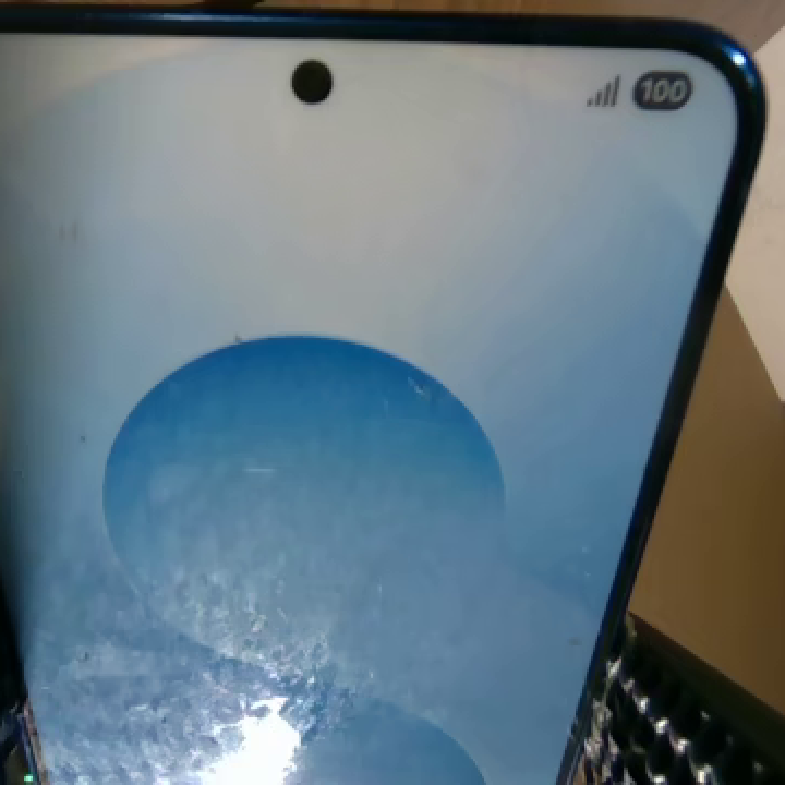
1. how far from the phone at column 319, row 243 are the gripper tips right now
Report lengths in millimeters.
56
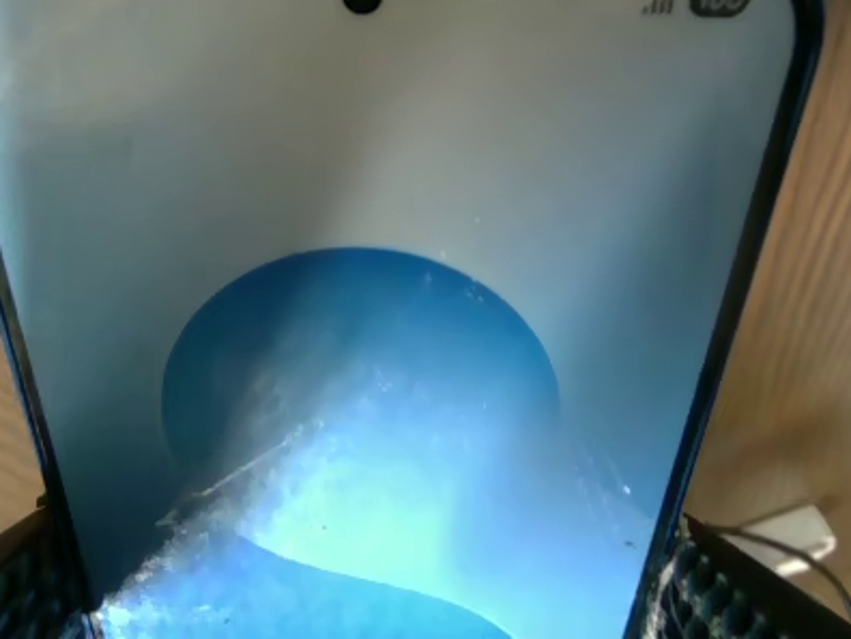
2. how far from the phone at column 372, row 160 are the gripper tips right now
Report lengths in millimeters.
56
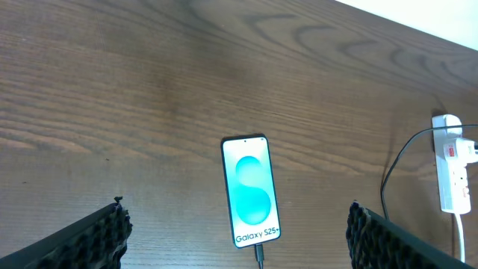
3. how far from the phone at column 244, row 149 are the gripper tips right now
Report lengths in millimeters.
274
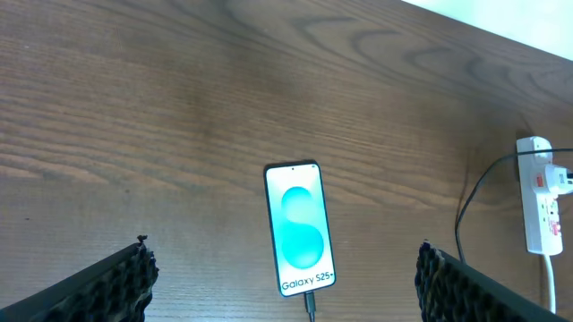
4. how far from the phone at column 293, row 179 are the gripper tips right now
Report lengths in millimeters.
274
